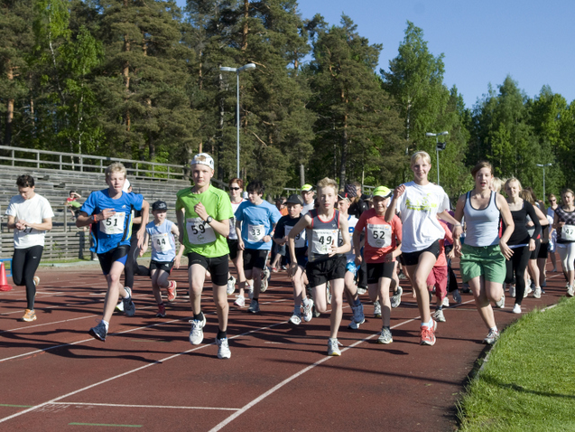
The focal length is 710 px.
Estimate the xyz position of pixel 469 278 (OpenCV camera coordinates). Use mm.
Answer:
(1961, 675, 7677)

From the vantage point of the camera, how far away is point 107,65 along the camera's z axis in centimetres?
4412

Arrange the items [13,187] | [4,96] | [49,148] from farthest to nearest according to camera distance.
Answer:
1. [49,148]
2. [4,96]
3. [13,187]

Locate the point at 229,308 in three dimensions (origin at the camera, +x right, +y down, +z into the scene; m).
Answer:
(-0.94, 1.51, 11.51)

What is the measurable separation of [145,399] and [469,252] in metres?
3.96

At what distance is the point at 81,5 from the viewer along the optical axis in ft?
168

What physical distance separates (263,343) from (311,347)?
612 millimetres

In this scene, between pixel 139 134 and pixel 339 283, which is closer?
pixel 339 283

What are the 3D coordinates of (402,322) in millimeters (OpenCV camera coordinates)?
(1567, 1451, 9728)

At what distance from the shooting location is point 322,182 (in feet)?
25.3

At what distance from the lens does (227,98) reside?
4418 cm

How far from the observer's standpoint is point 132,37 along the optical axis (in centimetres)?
4306

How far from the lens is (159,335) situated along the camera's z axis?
342 inches

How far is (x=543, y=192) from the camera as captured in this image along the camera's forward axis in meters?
79.0

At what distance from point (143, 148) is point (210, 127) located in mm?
5583

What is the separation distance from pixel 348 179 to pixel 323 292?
5265 centimetres

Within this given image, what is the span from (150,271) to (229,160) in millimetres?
34137

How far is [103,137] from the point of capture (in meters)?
49.9

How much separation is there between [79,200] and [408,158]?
3332 centimetres

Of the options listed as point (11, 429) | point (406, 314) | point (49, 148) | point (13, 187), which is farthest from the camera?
point (49, 148)

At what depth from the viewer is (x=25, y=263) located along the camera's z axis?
31.2ft

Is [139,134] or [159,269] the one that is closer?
[159,269]

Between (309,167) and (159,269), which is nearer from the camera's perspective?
(159,269)
